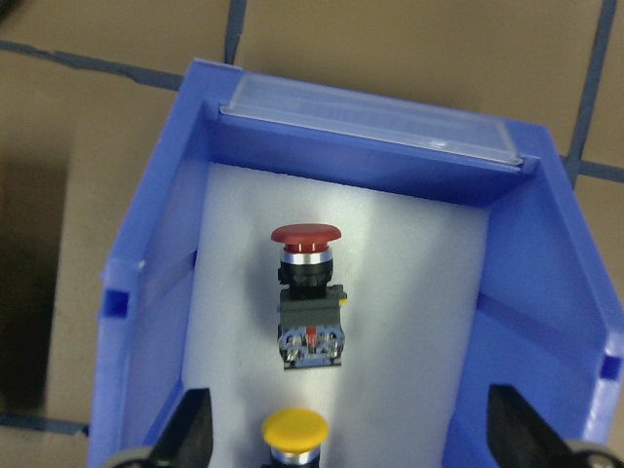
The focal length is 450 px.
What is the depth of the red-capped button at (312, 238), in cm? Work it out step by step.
Actual size ≈ 3.7 cm
Edge pixels: (271, 238), (338, 238)
Size in pixels = 338 - 271 = 67 px
Distance from the camera = focal length × actual size / size in pixels = 450 × 3.7 / 67 = 24.9 cm
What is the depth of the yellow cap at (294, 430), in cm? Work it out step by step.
Actual size ≈ 3.9 cm
Edge pixels: (262, 430), (328, 430)
Size in pixels = 328 - 262 = 66 px
Distance from the camera = focal length × actual size / size in pixels = 450 × 3.9 / 66 = 26.6 cm
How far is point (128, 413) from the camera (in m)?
0.174
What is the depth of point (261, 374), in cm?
28.4
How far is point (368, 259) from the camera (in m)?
0.281
